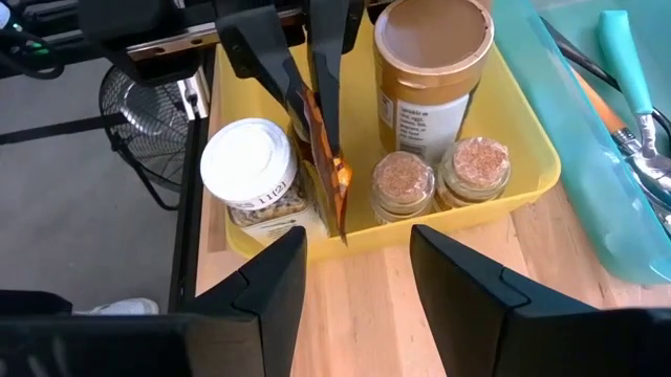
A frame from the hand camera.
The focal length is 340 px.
(1) Point the gripper at the gold can @ [432, 72]: going by the camera picture, up or down?
Solution: up
(2) How far am I from the thin orange packet @ [322, 157], measured at the fingertips? I need it in cm. Number only.
Solution: 7.4
(3) So is the gold can @ [432, 72] left of the fingers, or right of them?
Solution: right
(4) How far should I advance the hand so its fingertips are level with the gold can @ [432, 72]? I need it in cm. Number only.
Solution: 7.8
(5) Is 3 cm more than the distance from the fingertips to the white-lidded jar @ [246, 167]?
Solution: no
(6) Is the yellow bin @ [531, 161] left or right of the robot hand?
Solution: right
